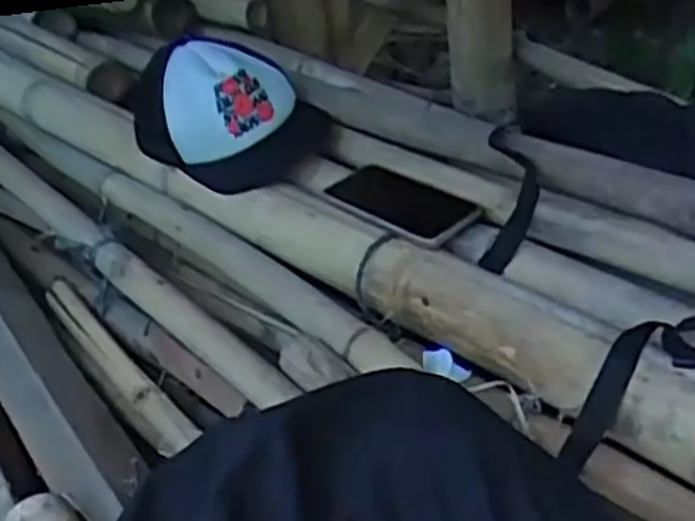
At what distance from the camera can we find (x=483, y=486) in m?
0.448

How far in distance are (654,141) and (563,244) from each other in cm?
11.7

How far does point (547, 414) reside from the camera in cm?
70.7

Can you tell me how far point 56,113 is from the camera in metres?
1.248

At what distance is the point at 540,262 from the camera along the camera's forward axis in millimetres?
761

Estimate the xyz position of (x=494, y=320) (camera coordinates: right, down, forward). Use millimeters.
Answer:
(125, 51, 715)

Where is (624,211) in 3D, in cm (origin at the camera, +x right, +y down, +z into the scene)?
(23.7, -4.2, 72.3)

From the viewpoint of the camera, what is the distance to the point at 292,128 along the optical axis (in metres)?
1.020

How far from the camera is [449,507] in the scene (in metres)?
0.439

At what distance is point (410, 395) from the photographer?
0.469 meters

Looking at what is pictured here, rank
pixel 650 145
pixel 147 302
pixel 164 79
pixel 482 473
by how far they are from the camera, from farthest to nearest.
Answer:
pixel 164 79
pixel 147 302
pixel 650 145
pixel 482 473

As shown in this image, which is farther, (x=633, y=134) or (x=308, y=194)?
(x=308, y=194)

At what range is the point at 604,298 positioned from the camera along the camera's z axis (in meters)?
0.711

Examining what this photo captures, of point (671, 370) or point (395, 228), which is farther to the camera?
point (395, 228)

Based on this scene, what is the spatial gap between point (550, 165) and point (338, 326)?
0.800ft

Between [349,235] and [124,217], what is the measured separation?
393 mm

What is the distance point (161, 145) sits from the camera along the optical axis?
39.82 inches

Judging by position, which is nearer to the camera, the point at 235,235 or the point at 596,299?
the point at 596,299

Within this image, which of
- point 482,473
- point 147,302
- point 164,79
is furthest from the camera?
point 164,79

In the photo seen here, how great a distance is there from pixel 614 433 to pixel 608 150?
0.801 feet

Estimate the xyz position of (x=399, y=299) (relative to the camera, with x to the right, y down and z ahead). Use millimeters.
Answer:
(49, 37, 787)

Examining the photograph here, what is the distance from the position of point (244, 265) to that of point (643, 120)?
407 mm

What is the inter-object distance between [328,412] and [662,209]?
372 mm
